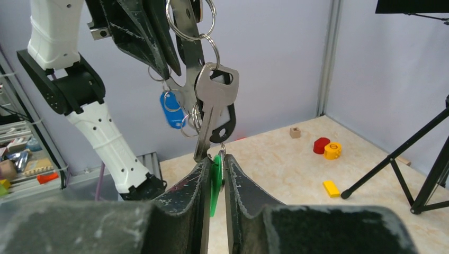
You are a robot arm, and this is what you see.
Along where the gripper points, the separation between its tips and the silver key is 1cm.
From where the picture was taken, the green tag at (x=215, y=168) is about 14cm away.
